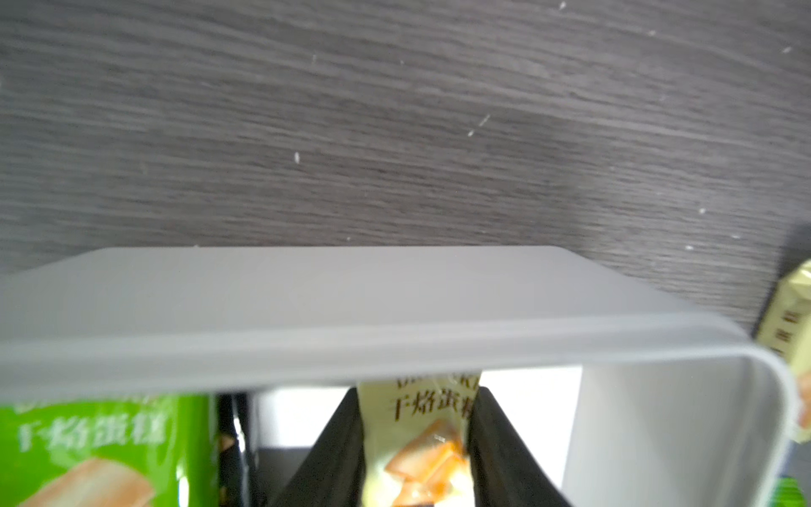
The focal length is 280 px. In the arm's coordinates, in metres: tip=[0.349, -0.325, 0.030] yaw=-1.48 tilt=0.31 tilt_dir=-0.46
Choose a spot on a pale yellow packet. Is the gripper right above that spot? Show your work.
Pale yellow packet: pixel (415, 410)
Where the gripper would land: (408, 407)
Error right in the picture ≈ -0.002 m
Error up in the picture ≈ 0.015 m
Picture right, in the arm's axes = (cos(yaw), sin(yaw)) = (cos(-1.48), sin(-1.48)) = (0.091, -0.996)
Picture up, in the arm's axes = (-sin(yaw), cos(yaw)) = (0.996, 0.091)
Move = error right × picture right + error up × picture up = -0.002 × (0.091, -0.996) + 0.015 × (0.996, 0.091) = (0.015, 0.003) m
Target = tip + move = (0.349, -0.325) + (0.015, 0.003) = (0.364, -0.322) m
Distance to move = √(0.015² + 0.003²) = 0.015 m
Lined up (within 0.02 m)? 0.015 < 0.02, so yes
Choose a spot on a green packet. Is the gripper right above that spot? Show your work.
Green packet: pixel (122, 451)
Where the gripper would land: (408, 407)
Error right in the picture ≈ -0.068 m
Error up in the picture ≈ 0.014 m (measured in the arm's xy plane; from this camera angle, the point appears below the landing spot)
Picture right, in the arm's axes = (cos(yaw), sin(yaw)) = (cos(-1.48), sin(-1.48)) = (0.091, -0.996)
Picture up, in the arm's axes = (-sin(yaw), cos(yaw)) = (0.996, 0.091)
Move = error right × picture right + error up × picture up = -0.068 × (0.091, -0.996) + 0.014 × (0.996, 0.091) = (0.008, 0.069) m
Target = tip + move = (0.349, -0.325) + (0.008, 0.069) = (0.357, -0.256) m
Distance to move = √(0.008² + 0.069²) = 0.069 m
Lined up (within 0.02 m)? 0.069 ≥ 0.02, so no
